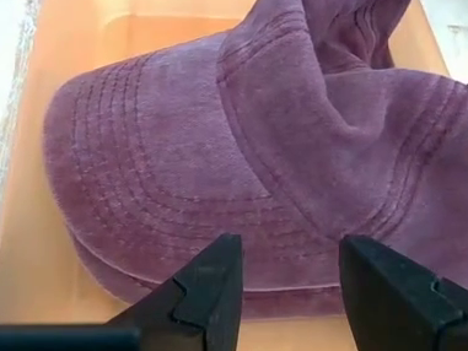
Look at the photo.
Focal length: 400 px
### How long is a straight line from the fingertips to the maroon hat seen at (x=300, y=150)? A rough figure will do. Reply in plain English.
Distance is 4 cm.

